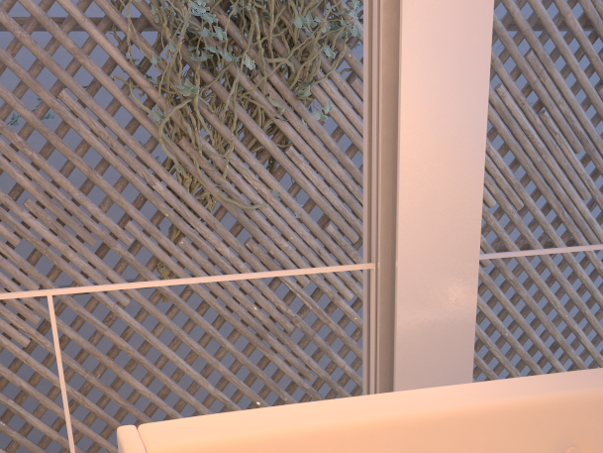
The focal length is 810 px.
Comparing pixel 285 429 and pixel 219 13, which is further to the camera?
pixel 219 13

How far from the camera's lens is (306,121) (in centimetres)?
306

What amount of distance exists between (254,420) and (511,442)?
344 mm

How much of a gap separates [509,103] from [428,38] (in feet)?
6.68

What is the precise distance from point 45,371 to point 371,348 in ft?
5.11

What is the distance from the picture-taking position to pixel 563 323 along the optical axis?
16.5 ft

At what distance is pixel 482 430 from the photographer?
1.07 m

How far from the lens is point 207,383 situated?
2.95 metres

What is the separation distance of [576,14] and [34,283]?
3.35 metres

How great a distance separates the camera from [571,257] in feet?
11.6

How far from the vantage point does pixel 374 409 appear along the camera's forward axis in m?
1.07

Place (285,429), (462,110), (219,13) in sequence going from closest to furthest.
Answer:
(285,429) < (462,110) < (219,13)

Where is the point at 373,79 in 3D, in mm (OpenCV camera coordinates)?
(116, -220, 1514)

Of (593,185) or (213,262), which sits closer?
(213,262)

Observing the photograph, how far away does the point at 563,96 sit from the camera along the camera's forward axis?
3483mm

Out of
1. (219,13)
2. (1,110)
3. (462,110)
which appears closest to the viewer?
(462,110)

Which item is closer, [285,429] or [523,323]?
[285,429]

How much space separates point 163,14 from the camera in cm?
282

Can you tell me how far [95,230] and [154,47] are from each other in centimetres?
58

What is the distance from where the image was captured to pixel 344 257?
123 inches

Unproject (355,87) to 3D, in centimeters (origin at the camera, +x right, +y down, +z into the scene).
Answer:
(18, -43, 313)

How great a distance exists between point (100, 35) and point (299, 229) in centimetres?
86

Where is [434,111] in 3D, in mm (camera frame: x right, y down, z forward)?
(205, -163, 1430)
